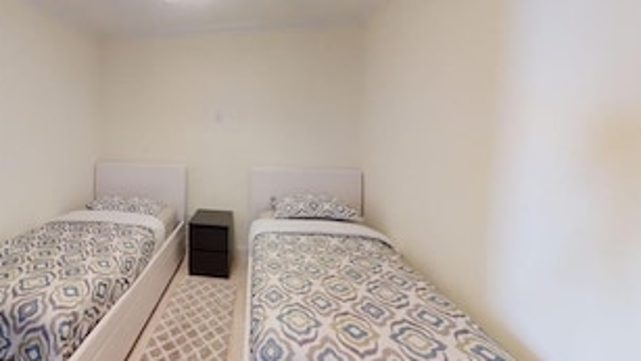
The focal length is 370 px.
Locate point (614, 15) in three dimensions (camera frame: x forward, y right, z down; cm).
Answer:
(130, 72, -47)

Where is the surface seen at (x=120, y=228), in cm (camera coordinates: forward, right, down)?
(248, -153, 36)

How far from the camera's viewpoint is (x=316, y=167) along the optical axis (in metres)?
3.64

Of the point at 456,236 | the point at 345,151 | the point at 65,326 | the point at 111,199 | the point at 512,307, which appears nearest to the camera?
the point at 65,326

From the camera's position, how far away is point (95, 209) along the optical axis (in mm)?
2854

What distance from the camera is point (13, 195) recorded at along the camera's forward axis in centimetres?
205

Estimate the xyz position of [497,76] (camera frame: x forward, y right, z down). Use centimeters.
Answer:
(178, 62, -44)

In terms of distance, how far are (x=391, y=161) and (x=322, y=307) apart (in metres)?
1.50

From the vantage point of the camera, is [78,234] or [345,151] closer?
[78,234]

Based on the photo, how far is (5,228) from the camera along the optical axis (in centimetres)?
199

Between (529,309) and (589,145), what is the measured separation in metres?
0.62

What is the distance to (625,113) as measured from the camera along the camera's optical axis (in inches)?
51.4

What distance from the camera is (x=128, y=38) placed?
3201 mm

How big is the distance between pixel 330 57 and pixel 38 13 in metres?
2.50

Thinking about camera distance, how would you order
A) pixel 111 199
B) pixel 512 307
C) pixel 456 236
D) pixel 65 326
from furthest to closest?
pixel 111 199 > pixel 456 236 > pixel 512 307 > pixel 65 326

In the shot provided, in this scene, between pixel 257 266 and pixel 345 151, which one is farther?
pixel 345 151

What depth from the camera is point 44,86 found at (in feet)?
7.55

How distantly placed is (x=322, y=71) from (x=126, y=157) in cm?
210

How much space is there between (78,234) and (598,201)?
8.42 feet

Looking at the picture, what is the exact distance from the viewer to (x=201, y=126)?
3422mm

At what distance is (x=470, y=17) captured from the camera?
195 cm

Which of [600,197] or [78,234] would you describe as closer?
[600,197]

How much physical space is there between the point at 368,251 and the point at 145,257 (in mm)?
1445
